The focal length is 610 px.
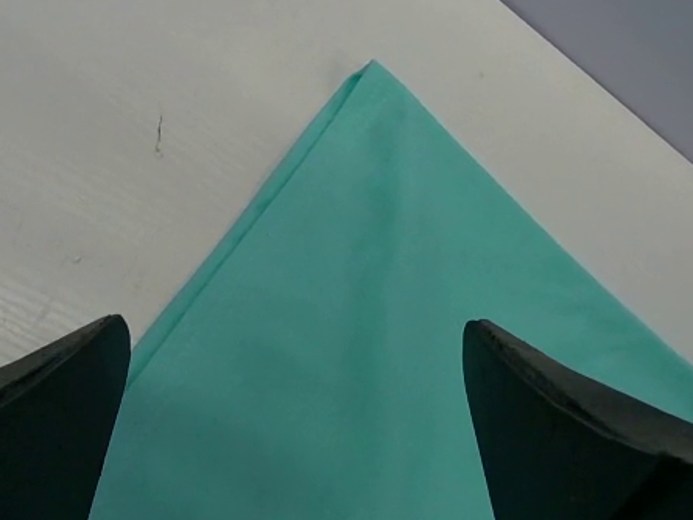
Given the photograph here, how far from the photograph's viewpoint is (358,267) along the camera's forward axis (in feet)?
0.889

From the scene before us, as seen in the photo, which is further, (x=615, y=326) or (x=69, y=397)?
(x=615, y=326)

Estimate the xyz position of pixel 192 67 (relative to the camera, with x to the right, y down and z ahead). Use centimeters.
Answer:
(-6.6, -8.2, 25.8)

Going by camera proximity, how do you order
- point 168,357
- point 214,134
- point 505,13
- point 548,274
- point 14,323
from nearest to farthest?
point 14,323 → point 168,357 → point 214,134 → point 548,274 → point 505,13

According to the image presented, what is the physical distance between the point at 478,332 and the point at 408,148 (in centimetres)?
17.5

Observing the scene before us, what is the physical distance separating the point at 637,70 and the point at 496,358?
29.3 centimetres

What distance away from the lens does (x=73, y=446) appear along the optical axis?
113 millimetres

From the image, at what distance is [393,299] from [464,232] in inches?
2.16

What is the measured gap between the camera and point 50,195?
22.1 centimetres

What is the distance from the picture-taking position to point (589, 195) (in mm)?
347

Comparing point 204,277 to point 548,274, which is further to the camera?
point 548,274

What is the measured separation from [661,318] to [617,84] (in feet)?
0.451

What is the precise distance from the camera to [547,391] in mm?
98

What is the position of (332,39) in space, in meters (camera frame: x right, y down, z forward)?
(-0.007, -0.106, 0.293)

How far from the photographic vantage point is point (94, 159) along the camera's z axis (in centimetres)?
23.1

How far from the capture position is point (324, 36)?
0.956 feet

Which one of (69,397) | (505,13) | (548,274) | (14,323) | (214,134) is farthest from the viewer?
(505,13)

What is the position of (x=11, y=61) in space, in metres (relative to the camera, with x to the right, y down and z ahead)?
(-0.127, -0.076, 0.225)

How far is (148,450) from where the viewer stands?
21.7 centimetres

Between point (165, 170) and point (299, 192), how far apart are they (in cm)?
5.8

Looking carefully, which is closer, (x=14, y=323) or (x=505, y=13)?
(x=14, y=323)

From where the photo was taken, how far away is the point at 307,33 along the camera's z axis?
288mm

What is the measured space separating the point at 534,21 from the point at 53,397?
33.4cm
